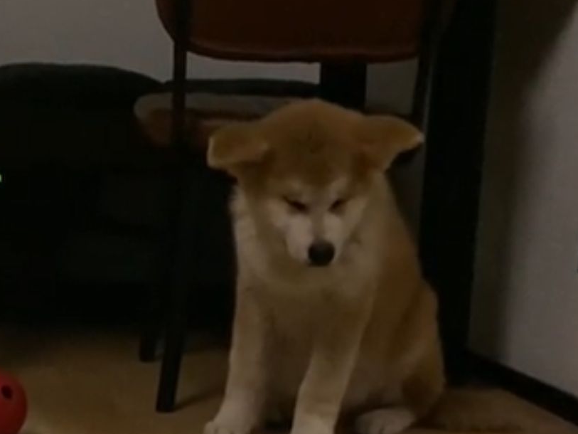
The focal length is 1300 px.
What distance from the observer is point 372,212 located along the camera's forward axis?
205cm

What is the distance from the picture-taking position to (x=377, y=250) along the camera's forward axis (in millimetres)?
2084

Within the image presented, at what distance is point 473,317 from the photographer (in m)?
2.84

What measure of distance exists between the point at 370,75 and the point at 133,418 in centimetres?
129

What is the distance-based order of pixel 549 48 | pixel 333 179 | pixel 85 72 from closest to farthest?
1. pixel 333 179
2. pixel 549 48
3. pixel 85 72

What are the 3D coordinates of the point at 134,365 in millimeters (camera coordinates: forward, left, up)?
(2662, 317, -304)

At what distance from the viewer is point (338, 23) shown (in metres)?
2.19

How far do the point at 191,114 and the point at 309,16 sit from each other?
264 millimetres

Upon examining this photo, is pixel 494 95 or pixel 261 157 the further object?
pixel 494 95

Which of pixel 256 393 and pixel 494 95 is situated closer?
pixel 256 393

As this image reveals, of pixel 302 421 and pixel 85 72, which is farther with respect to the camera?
pixel 85 72

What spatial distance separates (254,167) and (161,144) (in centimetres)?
41

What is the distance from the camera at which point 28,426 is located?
2.15 m

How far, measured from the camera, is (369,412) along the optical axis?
225cm

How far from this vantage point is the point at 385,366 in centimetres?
223

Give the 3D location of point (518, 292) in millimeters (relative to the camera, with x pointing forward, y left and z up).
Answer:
(2656, -468, -153)

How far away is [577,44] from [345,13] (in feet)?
1.72

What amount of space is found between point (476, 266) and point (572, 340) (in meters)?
0.40

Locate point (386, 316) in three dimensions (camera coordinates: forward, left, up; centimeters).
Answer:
(218, -16, -17)

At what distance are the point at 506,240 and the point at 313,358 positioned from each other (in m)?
0.78

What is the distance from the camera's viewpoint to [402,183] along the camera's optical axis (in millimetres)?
3094

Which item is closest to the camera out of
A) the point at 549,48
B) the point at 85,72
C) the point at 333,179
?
the point at 333,179

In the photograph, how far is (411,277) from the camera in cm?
225
